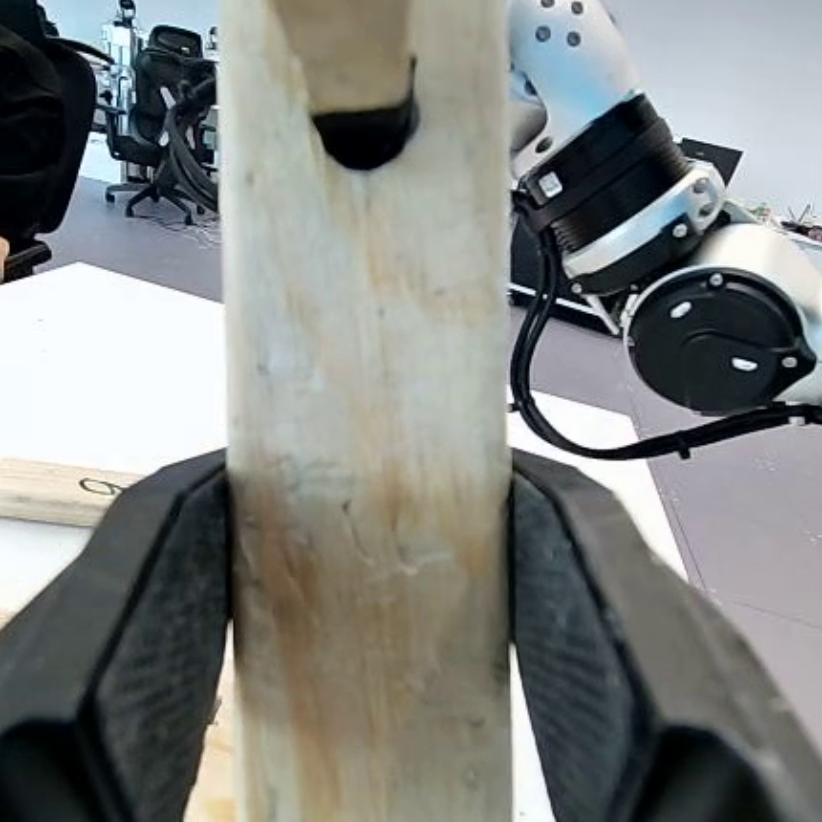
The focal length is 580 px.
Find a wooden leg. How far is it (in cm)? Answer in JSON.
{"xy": [364, 276], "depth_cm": 7.7}
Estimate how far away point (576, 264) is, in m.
0.25
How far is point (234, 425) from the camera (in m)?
0.08
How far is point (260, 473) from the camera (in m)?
0.08
